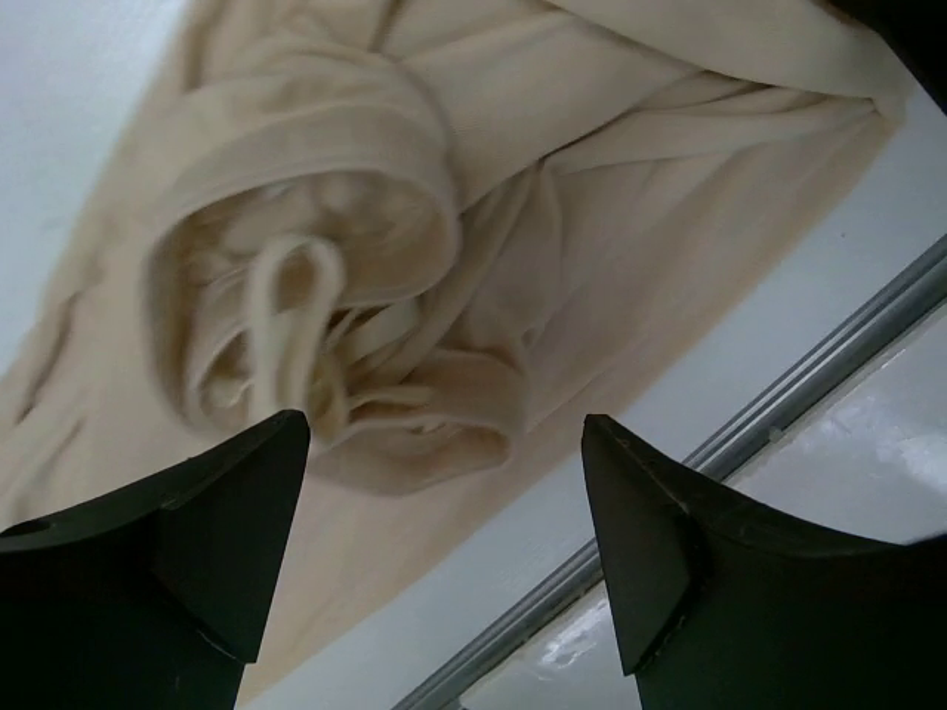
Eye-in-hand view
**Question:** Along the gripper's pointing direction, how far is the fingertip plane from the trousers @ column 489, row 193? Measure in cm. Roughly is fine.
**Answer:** 11cm.

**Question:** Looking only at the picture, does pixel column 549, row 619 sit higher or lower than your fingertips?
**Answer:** Lower.

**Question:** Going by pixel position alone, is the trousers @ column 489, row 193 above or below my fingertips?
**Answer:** Above.

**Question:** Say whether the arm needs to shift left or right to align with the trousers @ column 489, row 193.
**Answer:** Right.

